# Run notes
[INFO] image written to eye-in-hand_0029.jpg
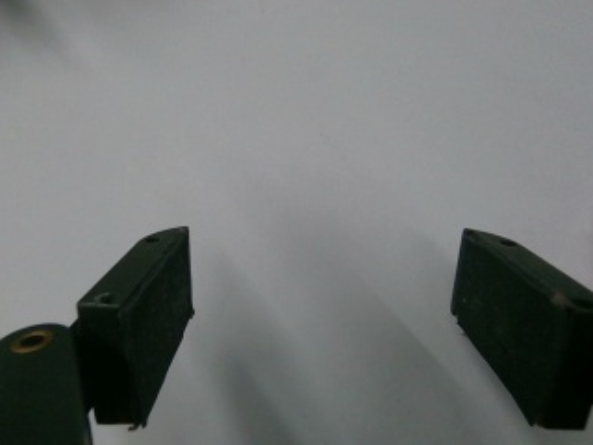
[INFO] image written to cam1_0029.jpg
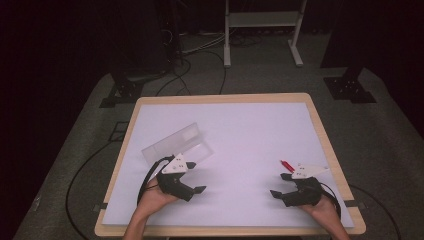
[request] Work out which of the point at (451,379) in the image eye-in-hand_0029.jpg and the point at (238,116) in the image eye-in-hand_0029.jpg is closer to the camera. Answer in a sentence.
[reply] Comparing the point at (451,379) in the image eye-in-hand_0029.jpg with the point at (238,116) in the image eye-in-hand_0029.jpg, the nearer to the camera is the point at (451,379) in the image eye-in-hand_0029.jpg.
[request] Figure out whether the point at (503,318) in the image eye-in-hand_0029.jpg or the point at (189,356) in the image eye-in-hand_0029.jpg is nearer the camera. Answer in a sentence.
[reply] In the depth comparison of the point at (189,356) in the image eye-in-hand_0029.jpg and the point at (503,318) in the image eye-in-hand_0029.jpg, the closer one is the point at (503,318) in the image eye-in-hand_0029.jpg.
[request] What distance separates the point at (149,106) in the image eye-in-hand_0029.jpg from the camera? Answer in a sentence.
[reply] The distance from the camera to the point at (149,106) in the image eye-in-hand_0029.jpg comes out to 18 cm.
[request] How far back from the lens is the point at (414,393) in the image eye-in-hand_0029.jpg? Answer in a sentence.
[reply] The picture puts the point at (414,393) in the image eye-in-hand_0029.jpg at a depth of 11 cm.
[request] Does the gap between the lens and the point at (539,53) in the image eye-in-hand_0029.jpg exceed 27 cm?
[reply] no
